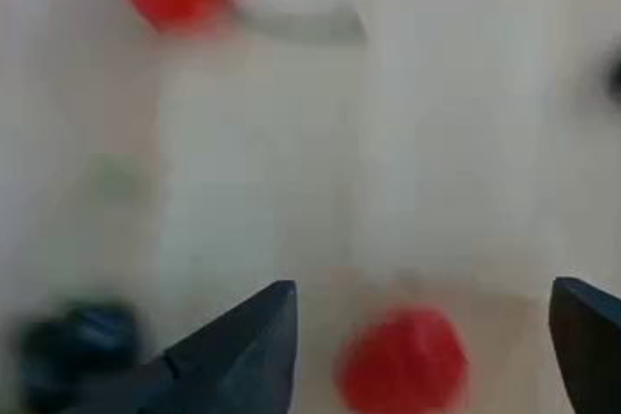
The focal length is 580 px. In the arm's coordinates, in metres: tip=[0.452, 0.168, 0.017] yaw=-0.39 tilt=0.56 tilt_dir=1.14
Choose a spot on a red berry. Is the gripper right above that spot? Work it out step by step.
Red berry: at (401, 362)
Spot straight below the gripper: (431, 315)
Error right in the picture ≈ -0.007 m
Error up in the picture ≈ -0.009 m
Picture right, in the arm's axes = (cos(yaw), sin(yaw)) = (cos(-0.39), sin(-0.39)) = (0.925, -0.380)
Picture up, in the arm's axes = (-sin(yaw), cos(yaw)) = (0.380, 0.925)
Move = error right × picture right + error up × picture up = -0.007 × (0.925, -0.380) + (-0.009) × (0.380, 0.925) = (-0.010, -0.006) m
Goal = tip + move = (0.452, 0.168) + (-0.010, -0.006) = (0.442, 0.162) m
Distance to move = √((-0.010)² + (-0.006)²) = 0.012 m
Lined up (within 0.02 m)? 0.012 < 0.02, so yes
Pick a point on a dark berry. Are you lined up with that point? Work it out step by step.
Dark berry: at (78, 339)
Spot straight below the gripper: (431, 315)
Error right in the picture ≈ -0.068 m
Error up in the picture ≈ -0.005 m
Picture right, in the arm's axes = (cos(yaw), sin(yaw)) = (cos(-0.39), sin(-0.39)) = (0.925, -0.380)
Picture up, in the arm's axes = (-sin(yaw), cos(yaw)) = (0.380, 0.925)
Move = error right × picture right + error up × picture up = -0.068 × (0.925, -0.380) + (-0.005) × (0.380, 0.925) = (-0.065, 0.021) m
Goal = tip + move = (0.452, 0.168) + (-0.065, 0.021) = (0.387, 0.189) m
Distance to move = √((-0.065)² + 0.021²) = 0.068 m
Lined up (within 0.02 m)? 0.068 ≥ 0.02, so no
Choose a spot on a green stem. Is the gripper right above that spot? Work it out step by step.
Green stem: at (302, 27)
Spot straight below the gripper: (431, 315)
Error right in the picture ≈ -0.030 m
Error up in the picture ≈ 0.071 m
Picture right, in the arm's axes = (cos(yaw), sin(yaw)) = (cos(-0.39), sin(-0.39)) = (0.925, -0.380)
Picture up, in the arm's axes = (-sin(yaw), cos(yaw)) = (0.380, 0.925)
Move = error right × picture right + error up × picture up = -0.030 × (0.925, -0.380) + 0.071 × (0.380, 0.925) = (-0.001, 0.077) m
Goal = tip + move = (0.452, 0.168) + (-0.001, 0.077) = (0.451, 0.245) m
Distance to move = √((-0.001)² + 0.077²) = 0.077 m
Lined up (within 0.02 m)? 0.077 ≥ 0.02, so no
